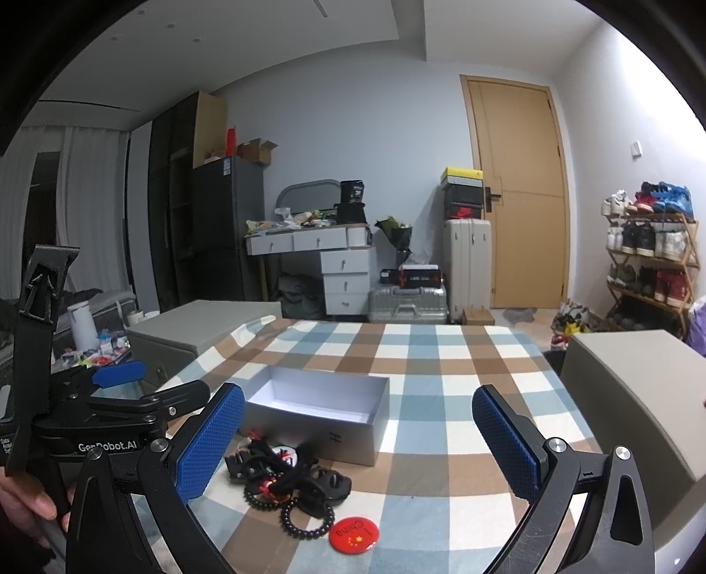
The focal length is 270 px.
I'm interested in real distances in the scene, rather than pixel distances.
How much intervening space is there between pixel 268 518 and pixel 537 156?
2698 millimetres

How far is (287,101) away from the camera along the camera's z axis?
6.603 feet

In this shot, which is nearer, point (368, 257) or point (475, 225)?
point (475, 225)

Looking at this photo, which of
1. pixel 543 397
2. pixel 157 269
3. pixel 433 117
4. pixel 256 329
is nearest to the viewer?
pixel 543 397

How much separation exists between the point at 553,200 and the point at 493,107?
97.0cm

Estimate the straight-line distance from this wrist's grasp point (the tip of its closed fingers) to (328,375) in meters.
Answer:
0.240

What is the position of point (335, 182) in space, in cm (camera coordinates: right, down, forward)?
(-20.6, -103.2, 209.3)

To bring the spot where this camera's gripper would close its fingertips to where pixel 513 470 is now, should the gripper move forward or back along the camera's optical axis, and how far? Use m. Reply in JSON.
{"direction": "back", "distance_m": 0.062}

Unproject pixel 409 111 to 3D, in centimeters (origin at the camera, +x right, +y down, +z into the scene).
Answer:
(41.6, -165.9, 186.1)

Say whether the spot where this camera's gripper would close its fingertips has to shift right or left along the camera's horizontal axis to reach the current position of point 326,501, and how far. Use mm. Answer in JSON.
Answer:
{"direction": "left", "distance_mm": 33}

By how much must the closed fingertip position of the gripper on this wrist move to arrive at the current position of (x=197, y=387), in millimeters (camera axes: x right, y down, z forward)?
(-106, 15, 17)

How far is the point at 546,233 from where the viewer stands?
1899 millimetres

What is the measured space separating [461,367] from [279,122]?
265.6cm

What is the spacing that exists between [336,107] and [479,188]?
57.99 inches

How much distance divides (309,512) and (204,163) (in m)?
2.634

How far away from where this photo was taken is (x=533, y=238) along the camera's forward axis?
1.944m

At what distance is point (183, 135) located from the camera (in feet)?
6.057

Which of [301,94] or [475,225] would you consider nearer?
[475,225]

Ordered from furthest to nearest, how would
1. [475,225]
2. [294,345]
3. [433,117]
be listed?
[433,117] > [475,225] > [294,345]

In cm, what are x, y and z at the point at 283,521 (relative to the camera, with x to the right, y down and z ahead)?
(-7.1, 19.8, 18.6)

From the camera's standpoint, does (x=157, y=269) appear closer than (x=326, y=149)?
No

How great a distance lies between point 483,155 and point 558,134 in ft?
2.784

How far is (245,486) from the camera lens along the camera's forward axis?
0.229 metres

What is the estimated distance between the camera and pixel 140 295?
2433 mm

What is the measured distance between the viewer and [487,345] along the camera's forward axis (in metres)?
0.543

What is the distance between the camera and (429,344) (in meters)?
0.578

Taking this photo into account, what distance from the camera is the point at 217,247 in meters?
2.006
